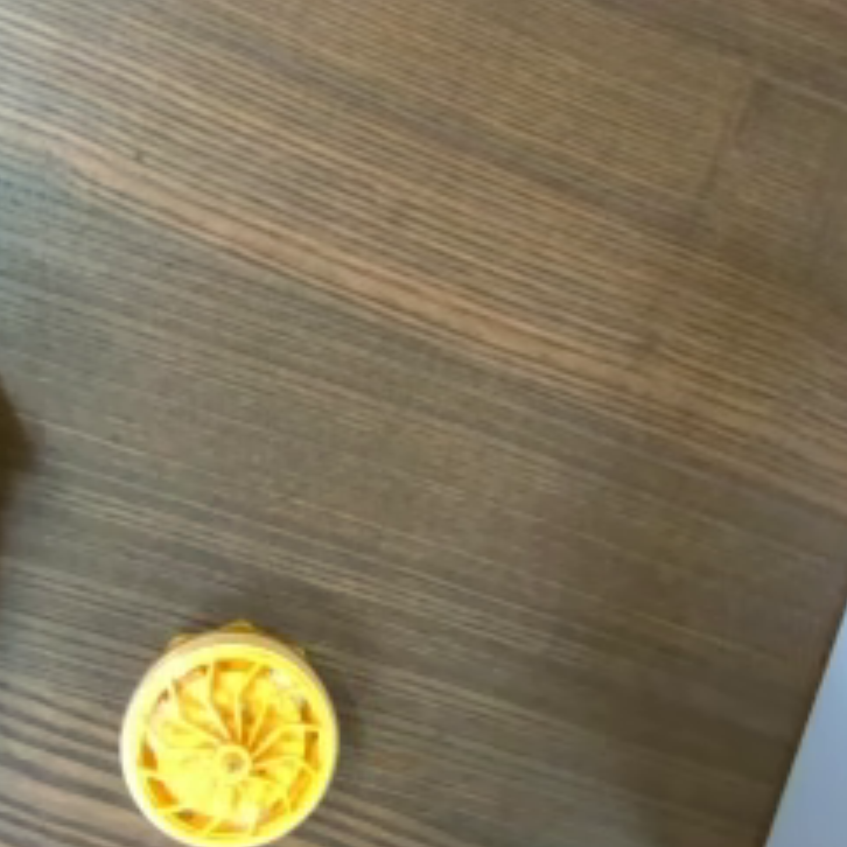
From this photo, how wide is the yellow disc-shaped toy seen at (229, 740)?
Roughly 5cm

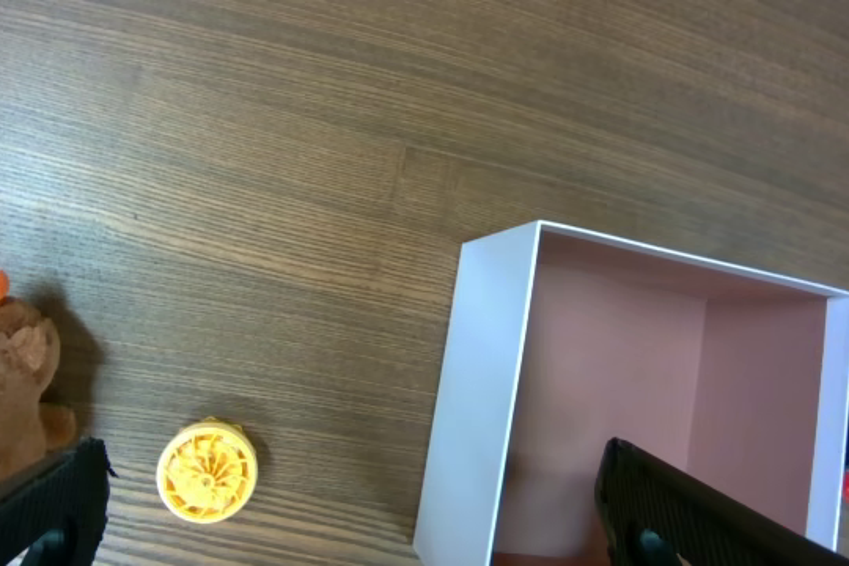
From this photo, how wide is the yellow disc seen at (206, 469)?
Roughly 5cm

